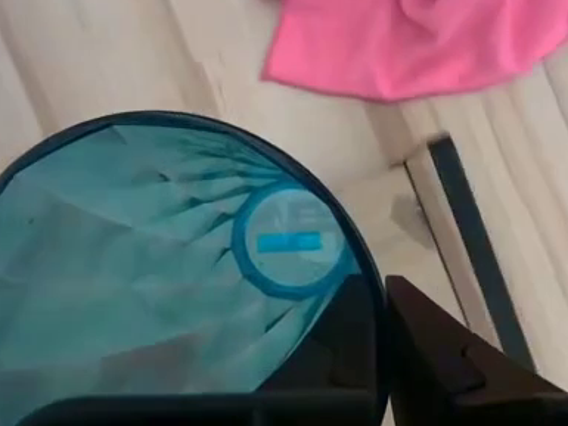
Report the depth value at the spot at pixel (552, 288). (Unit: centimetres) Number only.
36.7

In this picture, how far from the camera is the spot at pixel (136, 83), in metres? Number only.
0.406

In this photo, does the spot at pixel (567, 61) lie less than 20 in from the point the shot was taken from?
Yes.

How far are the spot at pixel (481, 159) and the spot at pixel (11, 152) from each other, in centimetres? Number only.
38.7

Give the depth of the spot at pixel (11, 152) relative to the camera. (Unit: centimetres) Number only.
42.2

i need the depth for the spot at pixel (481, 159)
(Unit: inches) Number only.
14.6

